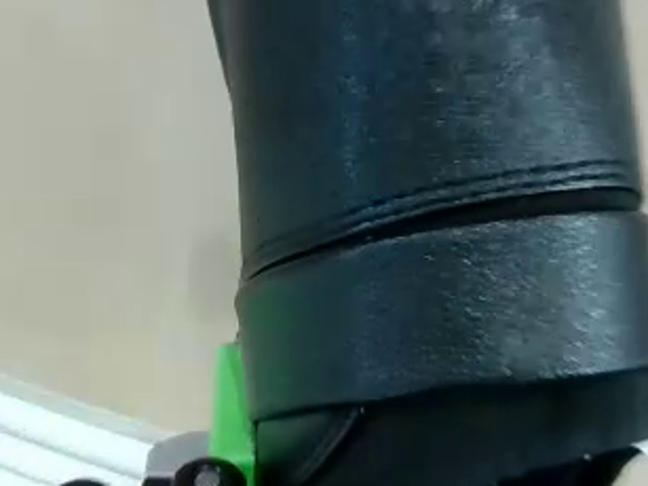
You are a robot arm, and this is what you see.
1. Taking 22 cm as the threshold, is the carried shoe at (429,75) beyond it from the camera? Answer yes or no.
No
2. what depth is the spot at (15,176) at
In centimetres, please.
About 28.4 cm
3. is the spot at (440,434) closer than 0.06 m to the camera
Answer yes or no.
No
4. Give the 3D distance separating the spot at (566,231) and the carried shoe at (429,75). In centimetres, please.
About 2.6 cm
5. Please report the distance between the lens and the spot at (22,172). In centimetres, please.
About 28.4 cm
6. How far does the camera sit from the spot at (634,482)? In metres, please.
About 0.330 m
